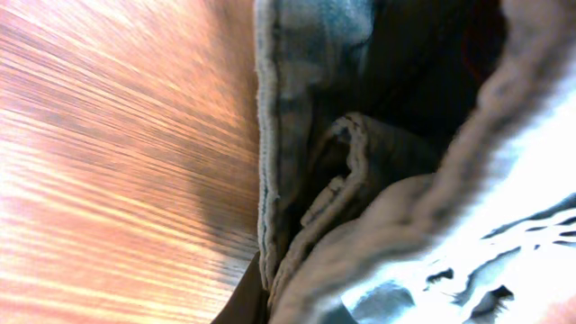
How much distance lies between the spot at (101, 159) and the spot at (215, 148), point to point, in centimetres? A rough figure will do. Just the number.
5

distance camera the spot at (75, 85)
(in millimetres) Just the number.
105

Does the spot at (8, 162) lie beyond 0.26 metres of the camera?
no

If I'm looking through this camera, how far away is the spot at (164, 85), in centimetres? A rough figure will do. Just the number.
11

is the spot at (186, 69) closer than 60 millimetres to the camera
no

